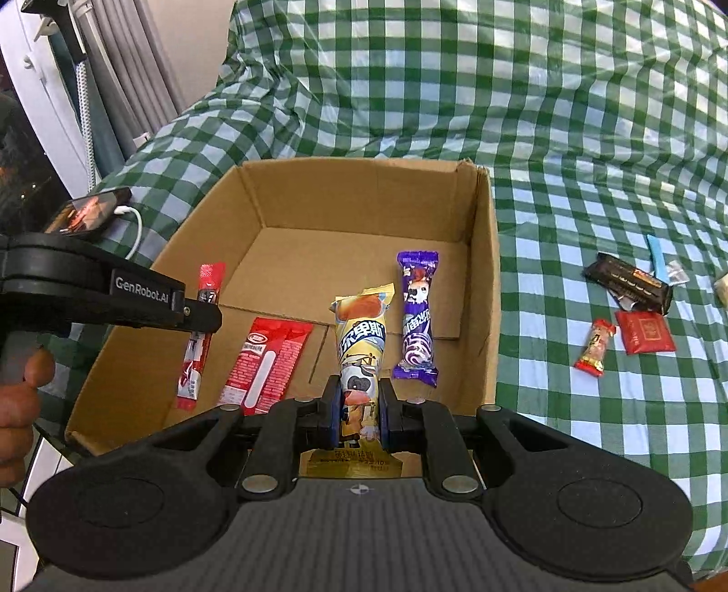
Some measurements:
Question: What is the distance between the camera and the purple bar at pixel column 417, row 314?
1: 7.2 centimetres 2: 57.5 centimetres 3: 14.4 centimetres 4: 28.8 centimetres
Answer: 4

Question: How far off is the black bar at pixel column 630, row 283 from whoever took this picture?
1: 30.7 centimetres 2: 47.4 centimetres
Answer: 1

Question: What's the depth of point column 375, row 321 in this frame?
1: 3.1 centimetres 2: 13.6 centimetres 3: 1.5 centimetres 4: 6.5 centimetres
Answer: 2

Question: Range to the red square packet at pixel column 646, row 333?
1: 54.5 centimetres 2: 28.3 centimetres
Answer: 2

